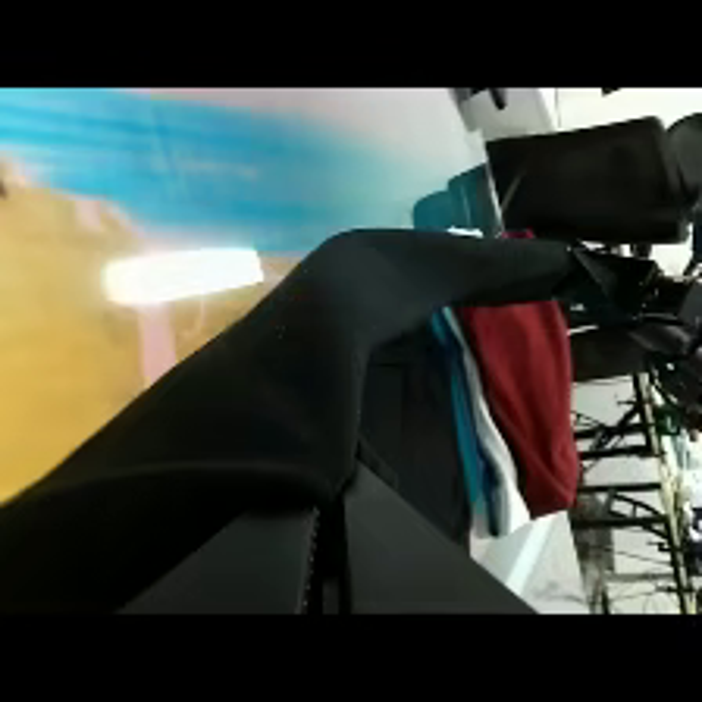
Which is at less depth: the surface at x=293, y=155 or the surface at x=142, y=365? Answer in a sentence. The closer one is the surface at x=142, y=365.
What's the depth to the surface at x=647, y=308? [centimeters] Tell me briefly. 74.4 cm from the camera.
Quick one: the surface at x=465, y=142 nearer the lens than the surface at x=264, y=170? no
How far is the surface at x=449, y=211 from me, looking through this camera? [centimeters] Tell me briefly. 91.2 cm or so.
Please compute the straight-line distance between the surface at x=264, y=170 and the surface at x=293, y=155. [centimeters] Answer in a sentence. My estimate is 5.1 cm.
How far back from the lens is the surface at x=540, y=506? [centimeters] Tell me briefly. Depth: 88.1 cm.
